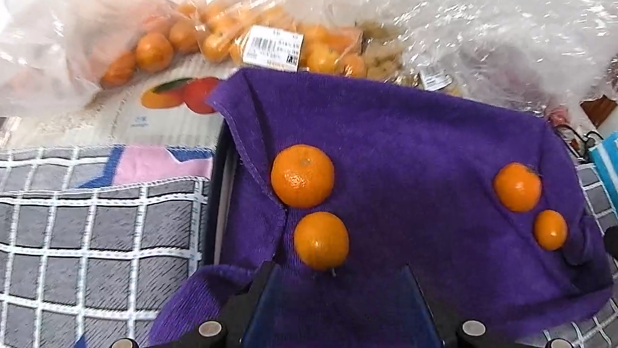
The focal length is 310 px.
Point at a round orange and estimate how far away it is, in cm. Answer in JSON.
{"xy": [303, 172], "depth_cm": 18.3}
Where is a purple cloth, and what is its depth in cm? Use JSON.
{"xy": [417, 161], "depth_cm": 24.8}
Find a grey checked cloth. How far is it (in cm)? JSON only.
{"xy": [97, 267], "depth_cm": 14.6}
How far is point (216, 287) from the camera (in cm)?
13.0
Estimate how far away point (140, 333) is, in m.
0.132
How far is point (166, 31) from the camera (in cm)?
24.2
